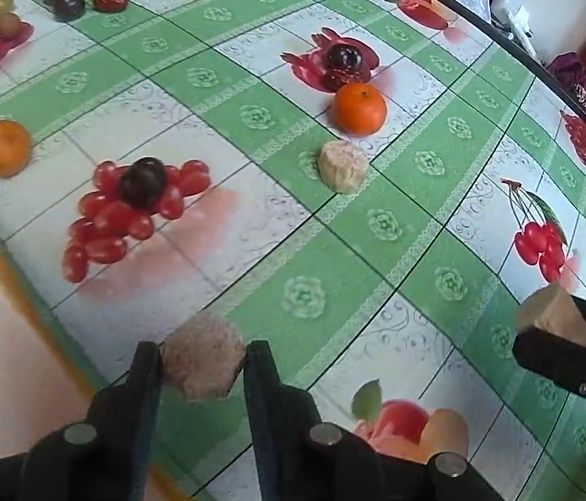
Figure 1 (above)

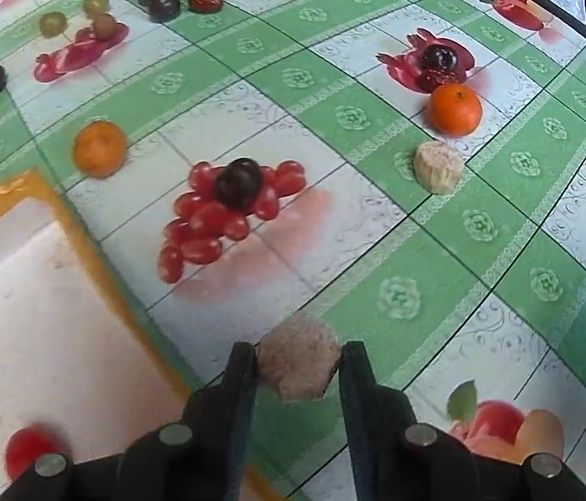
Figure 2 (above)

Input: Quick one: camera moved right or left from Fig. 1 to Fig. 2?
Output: left
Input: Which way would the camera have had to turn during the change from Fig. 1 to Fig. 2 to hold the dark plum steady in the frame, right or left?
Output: right
